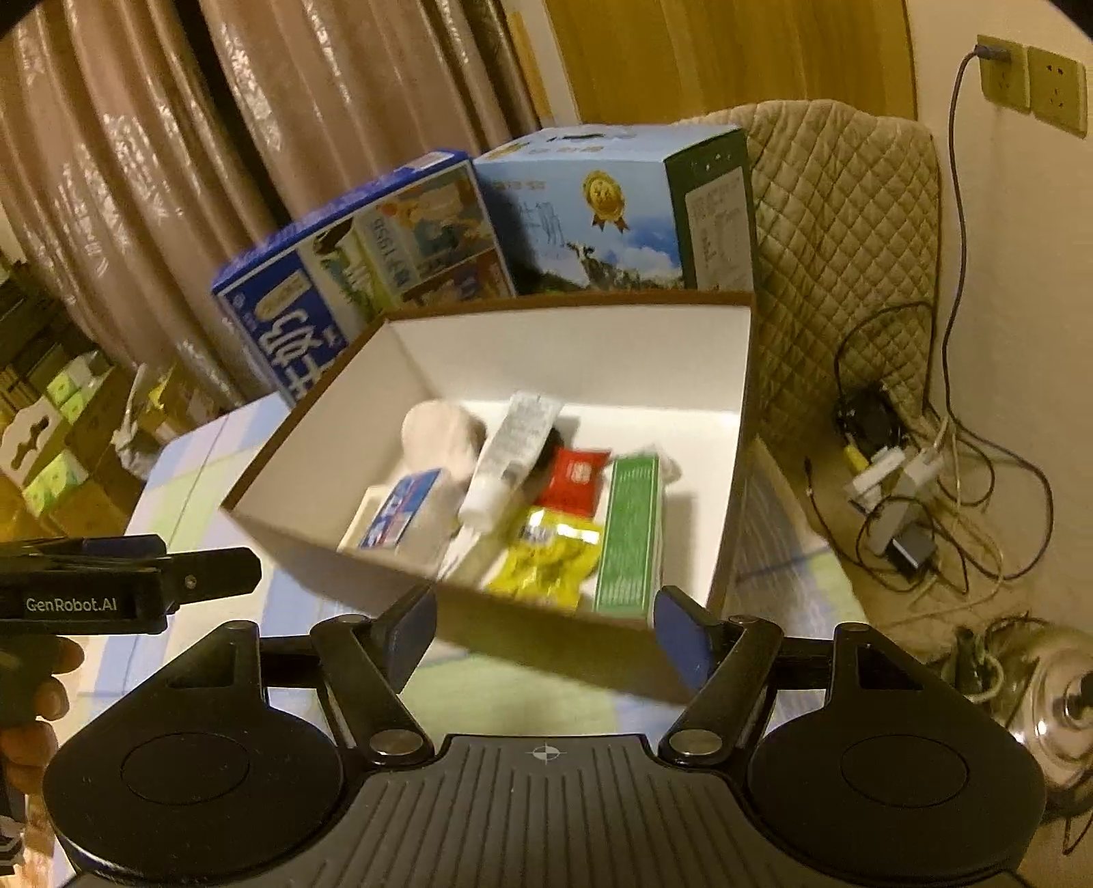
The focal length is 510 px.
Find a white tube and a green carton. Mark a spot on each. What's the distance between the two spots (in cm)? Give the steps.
White tube: pixel (509, 453), depth ≈ 38.7 cm
Green carton: pixel (631, 539), depth ≈ 29.1 cm
Gap in the image plane ≈ 9.3 cm
Depth gap = 38.7 − 29.1 = 9.6 cm
Distance = √(gap in the image plane² + depth gap²) = √(9.3² + 9.6²) = 13.4 cm
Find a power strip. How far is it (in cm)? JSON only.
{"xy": [891, 518], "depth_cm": 54.3}
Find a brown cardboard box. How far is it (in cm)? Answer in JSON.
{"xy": [328, 554], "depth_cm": 27.4}
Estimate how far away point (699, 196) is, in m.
0.36
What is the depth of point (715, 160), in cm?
35.0
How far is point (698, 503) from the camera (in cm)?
36.1
